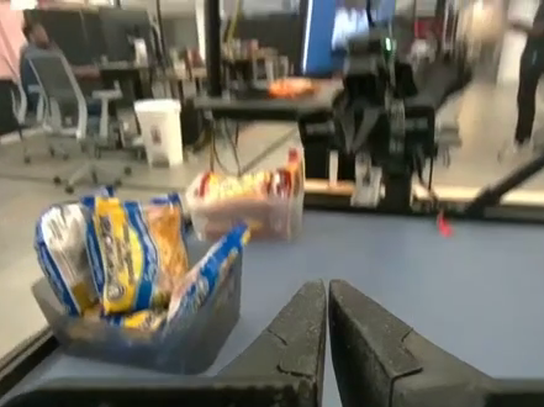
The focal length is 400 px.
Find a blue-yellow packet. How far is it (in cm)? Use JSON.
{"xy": [59, 232], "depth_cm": 41.2}
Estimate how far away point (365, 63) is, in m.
0.51
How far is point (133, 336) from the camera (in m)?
0.40
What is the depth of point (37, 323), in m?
1.90
